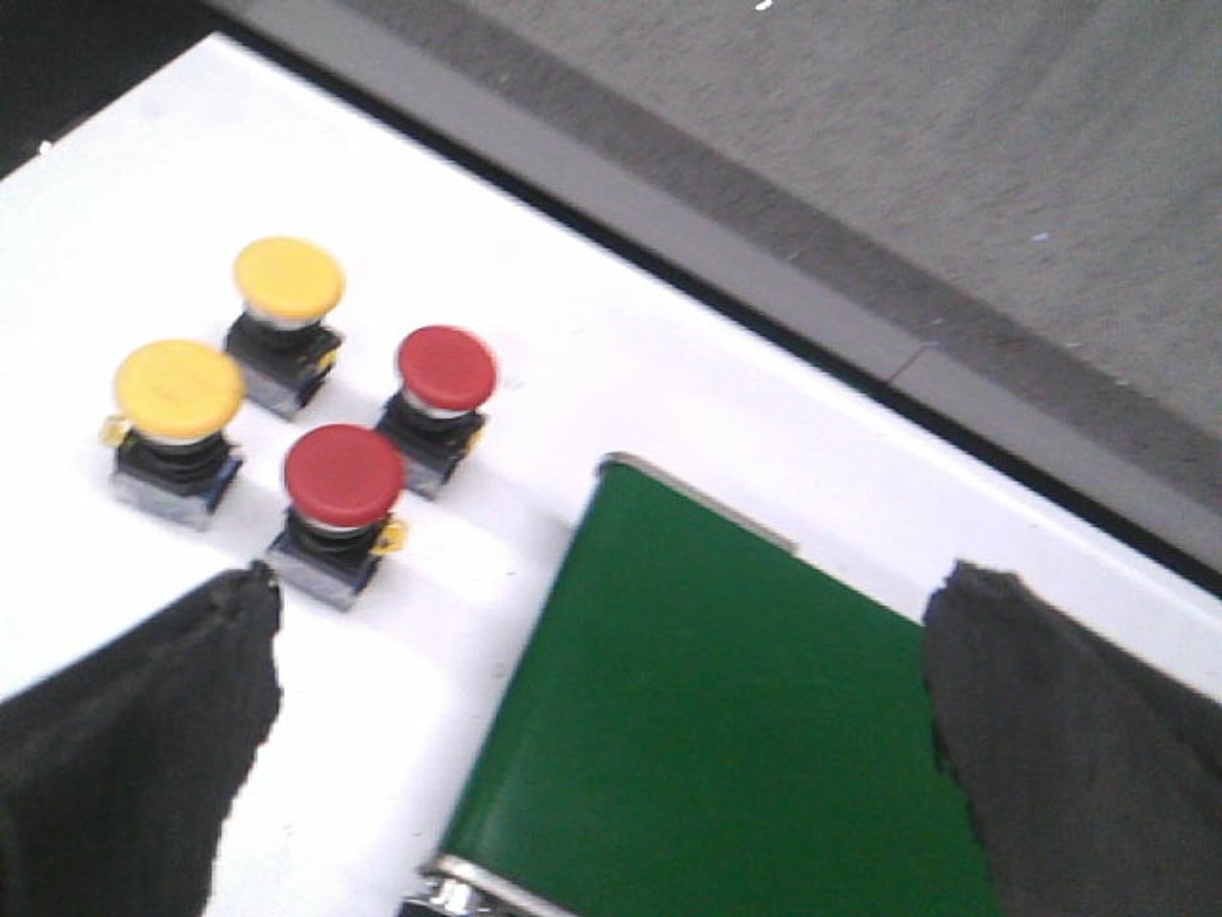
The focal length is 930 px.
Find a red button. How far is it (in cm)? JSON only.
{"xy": [340, 469], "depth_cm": 30.3}
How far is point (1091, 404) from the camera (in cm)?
47.9
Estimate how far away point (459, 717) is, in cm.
34.8
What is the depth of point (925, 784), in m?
0.330
